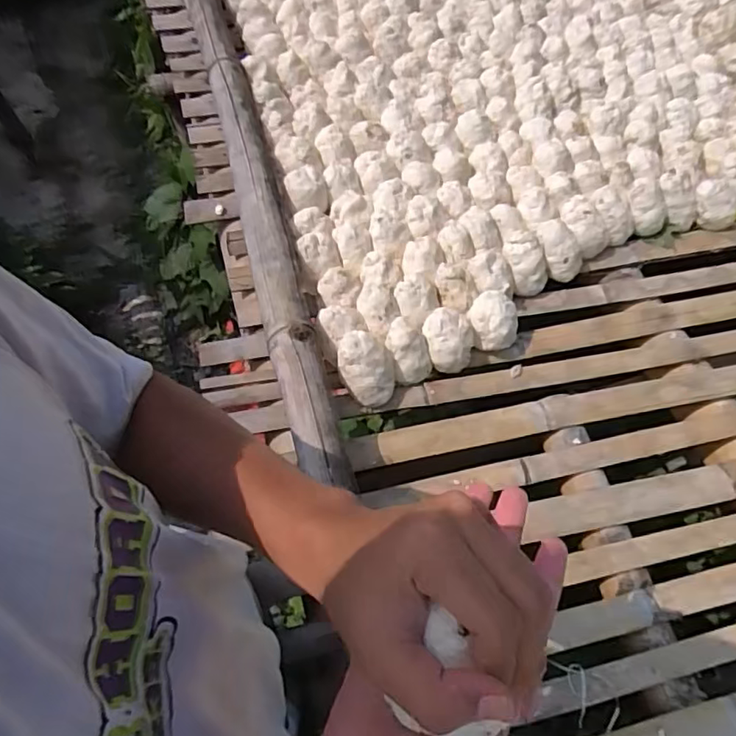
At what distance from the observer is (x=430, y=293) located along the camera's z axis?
78.6 cm

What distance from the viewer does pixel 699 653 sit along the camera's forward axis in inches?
24.52

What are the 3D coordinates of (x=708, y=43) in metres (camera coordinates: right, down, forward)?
(0.679, -0.649, 1.149)

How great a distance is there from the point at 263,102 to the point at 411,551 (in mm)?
894

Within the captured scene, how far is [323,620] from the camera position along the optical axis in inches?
24.15

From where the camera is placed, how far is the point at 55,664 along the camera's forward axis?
0.204 m

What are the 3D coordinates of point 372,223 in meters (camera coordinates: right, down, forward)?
(0.006, -0.209, 0.833)

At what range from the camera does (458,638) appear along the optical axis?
9.73 inches

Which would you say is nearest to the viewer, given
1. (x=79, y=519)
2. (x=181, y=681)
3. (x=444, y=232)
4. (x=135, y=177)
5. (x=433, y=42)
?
(x=79, y=519)

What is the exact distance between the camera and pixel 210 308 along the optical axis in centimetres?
164.8

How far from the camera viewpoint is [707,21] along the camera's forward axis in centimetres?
116.9

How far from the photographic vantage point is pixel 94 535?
242 millimetres

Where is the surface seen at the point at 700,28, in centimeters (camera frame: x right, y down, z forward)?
(67.0, -68.5, 116.1)

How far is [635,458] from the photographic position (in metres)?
0.735

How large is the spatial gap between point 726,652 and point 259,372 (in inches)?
24.66

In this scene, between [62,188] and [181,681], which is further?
[62,188]

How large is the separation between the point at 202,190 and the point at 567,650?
2.769ft

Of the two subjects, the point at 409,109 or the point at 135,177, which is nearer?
the point at 409,109

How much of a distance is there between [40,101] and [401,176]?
5.995 feet

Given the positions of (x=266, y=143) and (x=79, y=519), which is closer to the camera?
(x=79, y=519)

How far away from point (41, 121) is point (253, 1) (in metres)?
1.351

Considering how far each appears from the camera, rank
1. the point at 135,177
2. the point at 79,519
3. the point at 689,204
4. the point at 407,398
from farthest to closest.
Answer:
1. the point at 135,177
2. the point at 689,204
3. the point at 407,398
4. the point at 79,519

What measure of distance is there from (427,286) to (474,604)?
0.600 m
